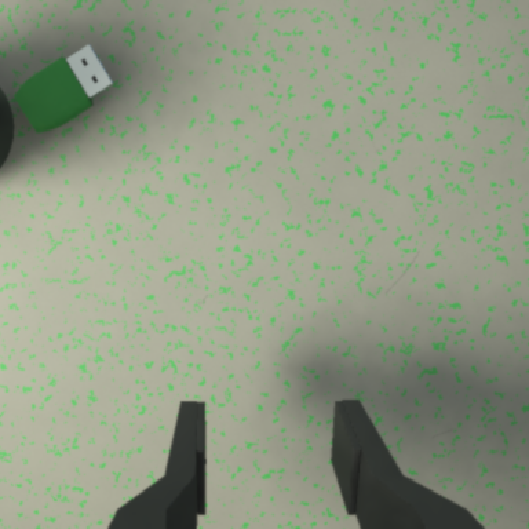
the spot at (x=471, y=99) L-R distance from jaws ... right: 7 cm
the plug L-R distance from jaws ... left: 6 cm
the spot at (x=51, y=222) L-R distance from jaws ... left: 7 cm
